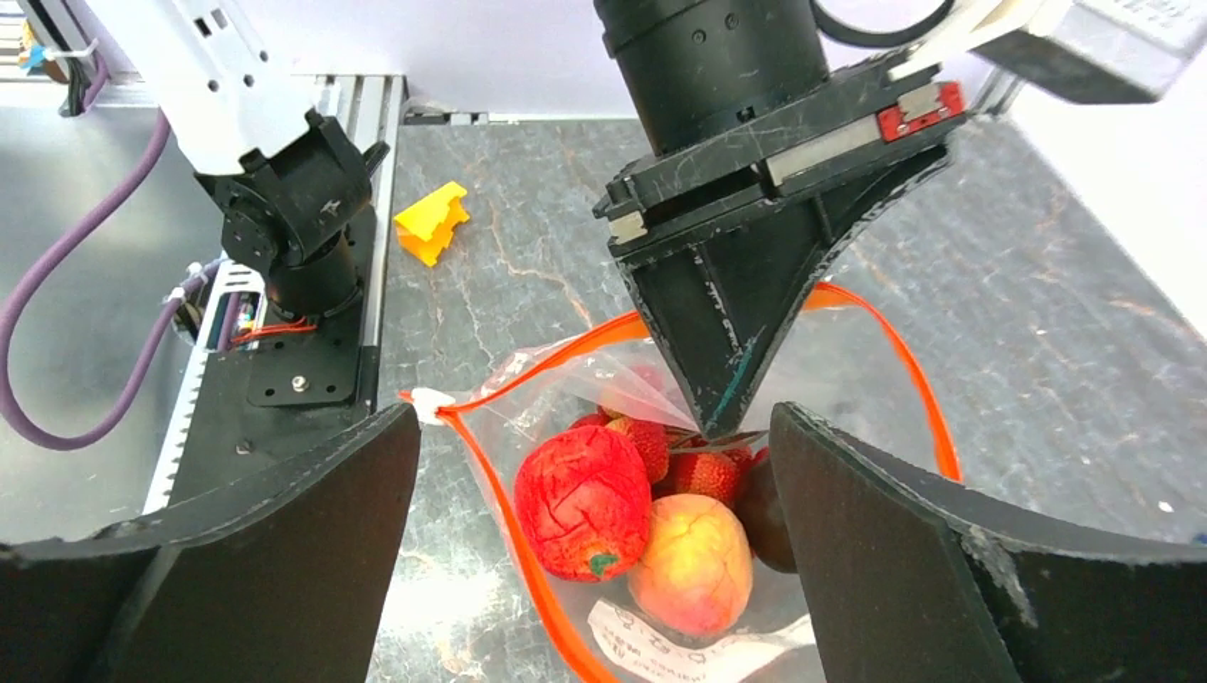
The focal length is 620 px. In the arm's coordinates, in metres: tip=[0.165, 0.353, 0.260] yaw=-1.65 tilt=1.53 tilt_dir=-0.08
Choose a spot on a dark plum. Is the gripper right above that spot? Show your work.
Dark plum: pixel (757, 515)
Where the gripper would land: (561, 589)
Offset right in the image: about 0.097 m
Offset up in the image: about 0.039 m
Image right, in the arm's axes = (cos(yaw), sin(yaw)) = (cos(-1.65), sin(-1.65)) = (-0.079, -0.997)
Image up, in the arm's axes = (-sin(yaw), cos(yaw)) = (0.997, -0.079)
Move = offset right * image right + offset up * image up = 0.097 * (-0.079, -0.997) + 0.039 * (0.997, -0.079) = (0.031, -0.100) m
New position = tip + move = (0.165, 0.353) + (0.031, -0.100) = (0.196, 0.253) m
Distance to move = sqrt(0.031^2 + (-0.100)^2) = 0.105 m
Lined up (within 0.02 m)? 0.105 >= 0.02, so no
